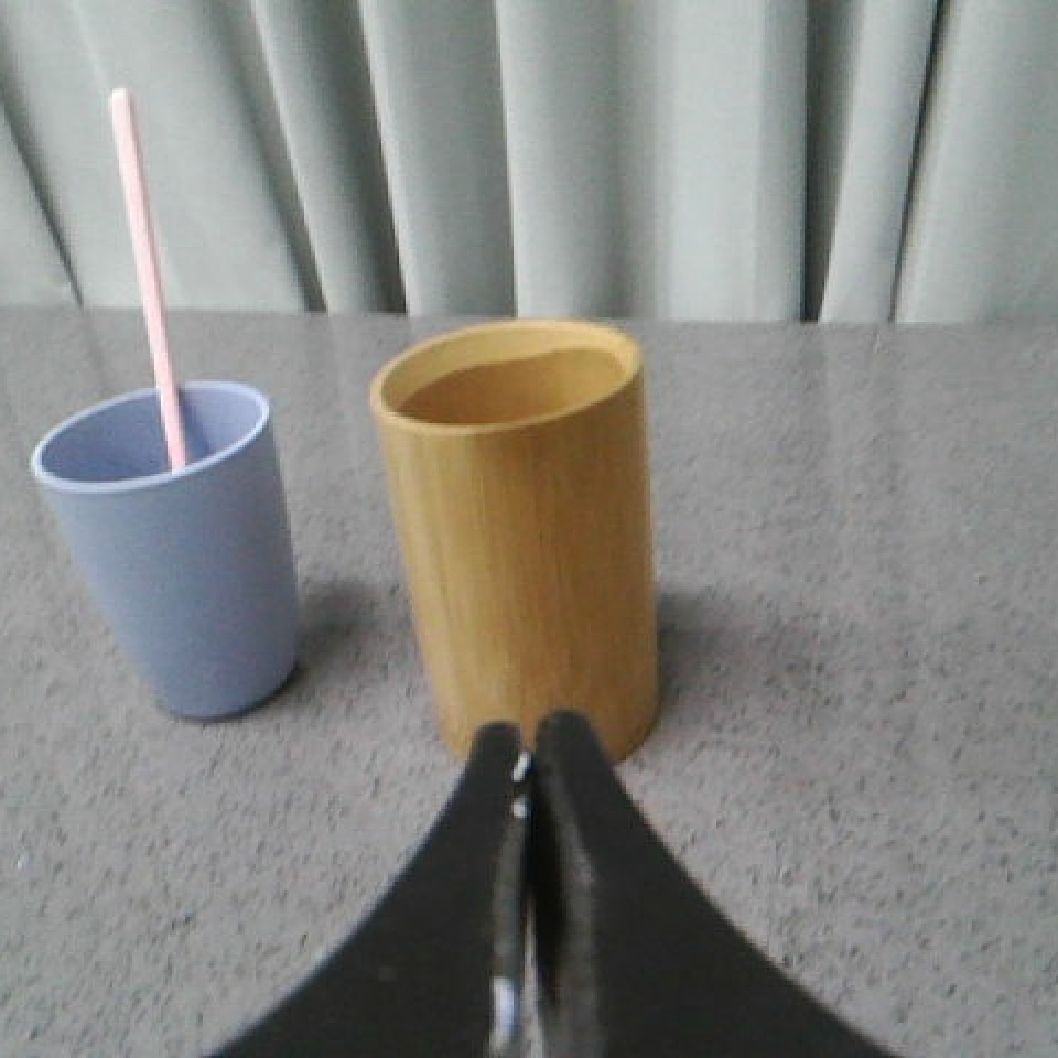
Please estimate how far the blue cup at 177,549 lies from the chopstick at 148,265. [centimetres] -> 11.5 cm
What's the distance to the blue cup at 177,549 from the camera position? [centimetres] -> 35.2 cm
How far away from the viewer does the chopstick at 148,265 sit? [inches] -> 15.7 in
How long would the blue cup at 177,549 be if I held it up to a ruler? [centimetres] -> 12.2 cm
